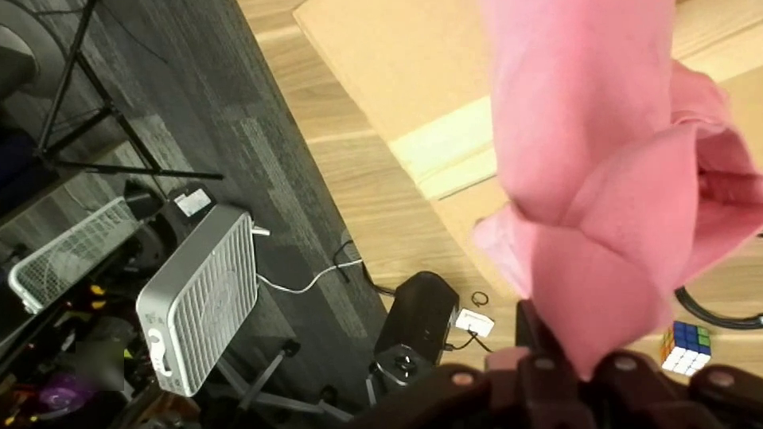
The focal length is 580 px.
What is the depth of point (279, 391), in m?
2.82
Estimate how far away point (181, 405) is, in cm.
265.7
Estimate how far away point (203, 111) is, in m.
1.82
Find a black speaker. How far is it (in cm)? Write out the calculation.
Location: (418, 321)
Opposite edges: (386, 319), (446, 342)
Apparent span = √((446 - 386)² + (342 - 319)²) = 64 px
Physical span ≈ 10.6 cm
Distance = focal length × physical span / apparent span = 580 × 10.6 / 64 = 96.1 cm
